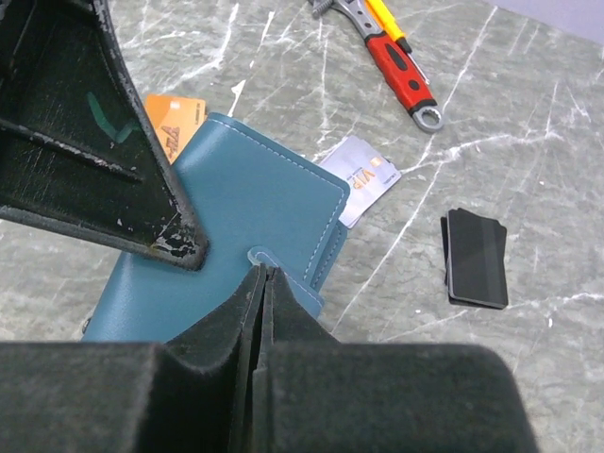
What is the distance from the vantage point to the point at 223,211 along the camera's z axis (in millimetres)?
147

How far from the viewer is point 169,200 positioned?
0.136m

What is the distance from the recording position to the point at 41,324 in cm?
28.4

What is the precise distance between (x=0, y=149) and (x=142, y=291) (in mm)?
62

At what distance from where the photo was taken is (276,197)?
15.2cm

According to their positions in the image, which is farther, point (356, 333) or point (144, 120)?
point (356, 333)

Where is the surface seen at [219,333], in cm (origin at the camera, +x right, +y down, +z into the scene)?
(-1.7, 2.2, 8.4)

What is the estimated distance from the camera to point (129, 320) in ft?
0.463

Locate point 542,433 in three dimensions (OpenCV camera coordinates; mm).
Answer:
(193, 167, 337)

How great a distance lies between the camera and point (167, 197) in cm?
13.6

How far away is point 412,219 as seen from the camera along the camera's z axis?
1.288ft

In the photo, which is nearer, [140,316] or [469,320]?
[140,316]

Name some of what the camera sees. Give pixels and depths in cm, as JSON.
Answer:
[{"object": "silver-grey card", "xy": [365, 175], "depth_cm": 39.5}, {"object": "card holder", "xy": [253, 198], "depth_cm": 14.9}, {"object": "orange card", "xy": [176, 122], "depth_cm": 36.8}]

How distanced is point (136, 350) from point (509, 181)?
0.472 m

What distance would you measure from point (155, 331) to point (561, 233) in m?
0.425

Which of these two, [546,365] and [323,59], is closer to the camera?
[546,365]

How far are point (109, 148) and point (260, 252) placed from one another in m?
0.062

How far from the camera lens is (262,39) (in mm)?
444
